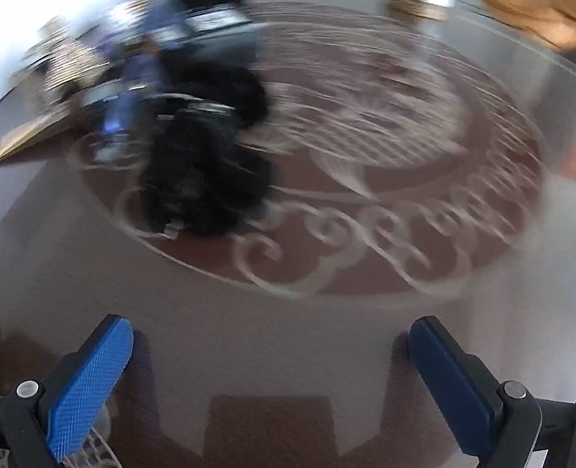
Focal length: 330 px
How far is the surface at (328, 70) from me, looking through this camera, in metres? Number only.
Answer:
0.209
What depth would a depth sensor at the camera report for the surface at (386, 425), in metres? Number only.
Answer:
0.094
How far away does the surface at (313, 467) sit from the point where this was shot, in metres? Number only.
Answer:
0.086
